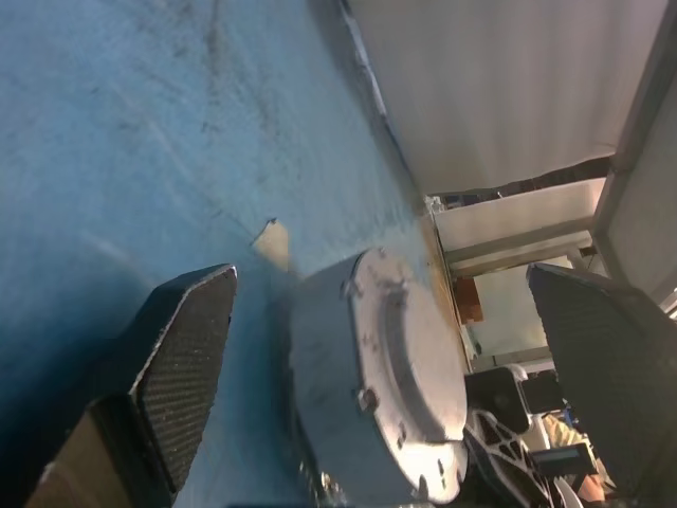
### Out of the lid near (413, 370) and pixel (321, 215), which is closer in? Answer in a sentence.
Looking at the lid near (413, 370) and pixel (321, 215), what sits nearer the lens is the lid near (413, 370).

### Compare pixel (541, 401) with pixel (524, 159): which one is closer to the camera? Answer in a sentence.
Between pixel (524, 159) and pixel (541, 401), the nearer to the camera turns out to be pixel (541, 401).

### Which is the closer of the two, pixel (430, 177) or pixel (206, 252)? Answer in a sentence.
In the depth comparison of pixel (430, 177) and pixel (206, 252), the closer one is pixel (206, 252).

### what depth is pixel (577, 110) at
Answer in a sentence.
Relative to the camera, pixel (577, 110) sits at a depth of 75.8 cm.

